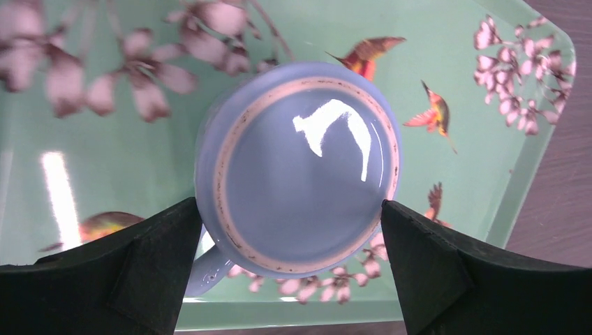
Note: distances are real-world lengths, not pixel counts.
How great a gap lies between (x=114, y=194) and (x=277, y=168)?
0.12 meters

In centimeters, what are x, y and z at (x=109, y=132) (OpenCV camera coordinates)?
(-10.8, -2.1, 17.3)

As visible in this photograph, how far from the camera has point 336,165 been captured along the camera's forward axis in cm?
13.6

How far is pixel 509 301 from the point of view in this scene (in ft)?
0.20

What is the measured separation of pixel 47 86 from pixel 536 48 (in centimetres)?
39.8

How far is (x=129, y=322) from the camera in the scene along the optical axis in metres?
0.08

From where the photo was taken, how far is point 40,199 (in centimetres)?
16.8

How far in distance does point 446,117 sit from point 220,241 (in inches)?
9.16

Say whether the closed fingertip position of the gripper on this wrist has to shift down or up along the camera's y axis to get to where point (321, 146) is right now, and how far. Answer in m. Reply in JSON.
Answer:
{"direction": "up", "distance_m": 0.028}

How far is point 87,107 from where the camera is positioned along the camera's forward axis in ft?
0.54

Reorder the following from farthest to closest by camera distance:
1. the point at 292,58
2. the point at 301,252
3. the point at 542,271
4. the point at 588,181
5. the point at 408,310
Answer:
1. the point at 588,181
2. the point at 292,58
3. the point at 301,252
4. the point at 408,310
5. the point at 542,271

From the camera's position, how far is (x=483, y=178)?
31.3cm

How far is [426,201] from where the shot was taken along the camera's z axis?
0.29 metres

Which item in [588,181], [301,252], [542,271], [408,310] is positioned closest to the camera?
[542,271]

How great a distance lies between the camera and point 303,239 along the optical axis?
14.1 cm

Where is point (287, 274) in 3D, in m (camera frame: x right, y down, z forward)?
(-0.004, 0.050, 0.142)

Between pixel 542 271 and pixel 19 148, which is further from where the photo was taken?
pixel 19 148

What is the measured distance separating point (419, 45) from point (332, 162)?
16.3 cm

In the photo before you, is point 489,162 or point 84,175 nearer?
point 84,175

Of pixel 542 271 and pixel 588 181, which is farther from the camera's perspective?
pixel 588 181

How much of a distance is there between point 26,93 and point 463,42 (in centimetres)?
30.8

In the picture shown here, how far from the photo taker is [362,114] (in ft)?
0.44

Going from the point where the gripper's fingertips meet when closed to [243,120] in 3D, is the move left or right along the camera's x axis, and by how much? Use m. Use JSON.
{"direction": "left", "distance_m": 0.018}

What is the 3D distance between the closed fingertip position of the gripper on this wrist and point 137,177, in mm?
102

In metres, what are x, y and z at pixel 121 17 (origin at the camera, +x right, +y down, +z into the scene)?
(-0.094, -0.082, 0.161)

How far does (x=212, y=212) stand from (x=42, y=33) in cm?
13.0

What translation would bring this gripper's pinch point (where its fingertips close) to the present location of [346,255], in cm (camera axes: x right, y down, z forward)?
(2.8, 2.5, 0.2)
